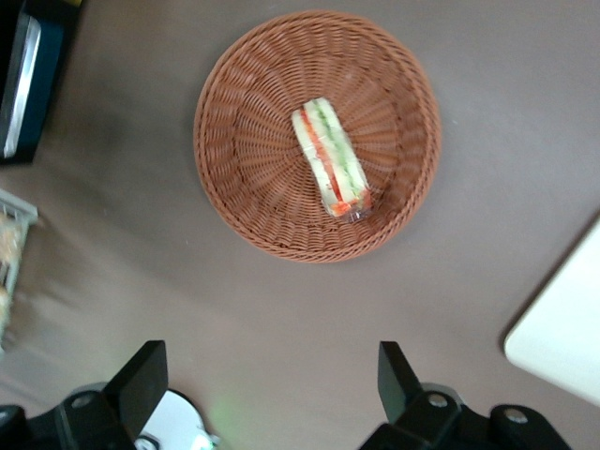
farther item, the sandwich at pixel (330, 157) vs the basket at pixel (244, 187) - the basket
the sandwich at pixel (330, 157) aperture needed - 48 mm
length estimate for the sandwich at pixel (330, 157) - 162 mm
